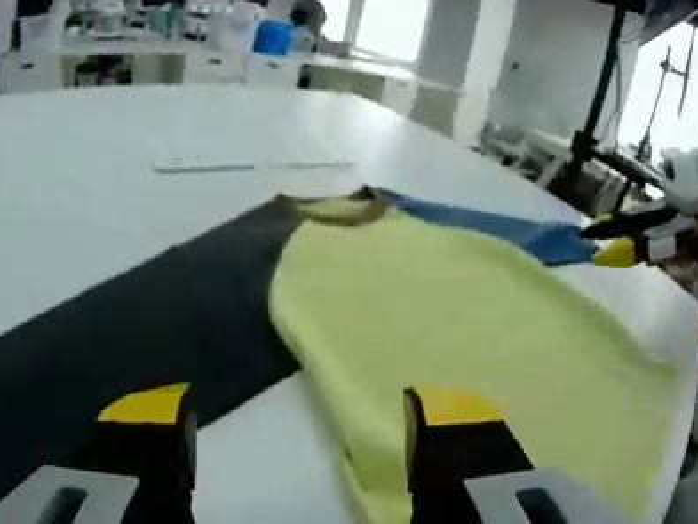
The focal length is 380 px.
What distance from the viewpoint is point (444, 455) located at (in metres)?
0.078

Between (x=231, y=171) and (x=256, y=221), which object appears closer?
(x=256, y=221)

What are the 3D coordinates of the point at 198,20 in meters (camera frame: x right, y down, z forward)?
(-2.106, -3.503, 4.345)

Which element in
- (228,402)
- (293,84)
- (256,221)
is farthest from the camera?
(293,84)

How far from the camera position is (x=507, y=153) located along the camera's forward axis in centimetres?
310.9

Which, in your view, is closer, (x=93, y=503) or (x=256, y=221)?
(x=93, y=503)

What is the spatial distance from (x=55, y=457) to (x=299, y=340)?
0.155m

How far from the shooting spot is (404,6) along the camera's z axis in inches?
185.75

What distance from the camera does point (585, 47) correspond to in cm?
352.3

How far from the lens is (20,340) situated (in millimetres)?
162

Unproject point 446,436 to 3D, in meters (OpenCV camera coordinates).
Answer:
(0.025, 0.044, 0.086)

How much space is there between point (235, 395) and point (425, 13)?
573.2 cm

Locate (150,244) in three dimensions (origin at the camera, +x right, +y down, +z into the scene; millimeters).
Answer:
(-163, -13, 280)

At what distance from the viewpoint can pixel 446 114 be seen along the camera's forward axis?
12.312 ft

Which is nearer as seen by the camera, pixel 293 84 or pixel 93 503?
pixel 93 503

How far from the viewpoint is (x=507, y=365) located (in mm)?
264

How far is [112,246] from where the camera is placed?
0.263 meters

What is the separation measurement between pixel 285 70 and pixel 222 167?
7.116ft

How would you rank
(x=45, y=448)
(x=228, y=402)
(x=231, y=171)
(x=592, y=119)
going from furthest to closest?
(x=592, y=119) → (x=231, y=171) → (x=228, y=402) → (x=45, y=448)

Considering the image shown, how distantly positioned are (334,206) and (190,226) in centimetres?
15.7

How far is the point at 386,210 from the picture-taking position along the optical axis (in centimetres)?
42.4

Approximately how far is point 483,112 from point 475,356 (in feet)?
15.095

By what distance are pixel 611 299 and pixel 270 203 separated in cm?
43.6
